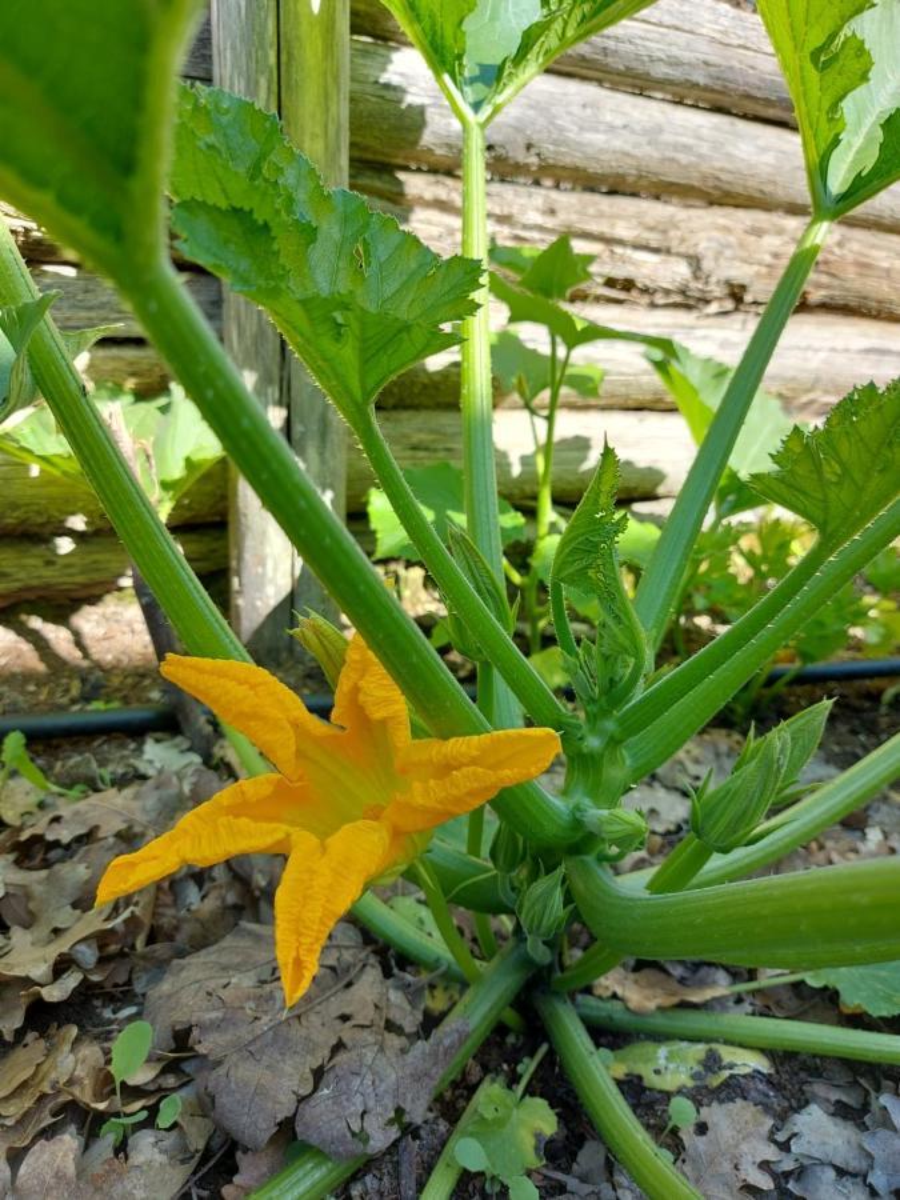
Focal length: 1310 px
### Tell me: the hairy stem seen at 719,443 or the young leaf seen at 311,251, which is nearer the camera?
the young leaf

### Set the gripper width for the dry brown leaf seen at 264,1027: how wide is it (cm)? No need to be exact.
8 cm

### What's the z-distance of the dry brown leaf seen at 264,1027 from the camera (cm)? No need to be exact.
53 cm

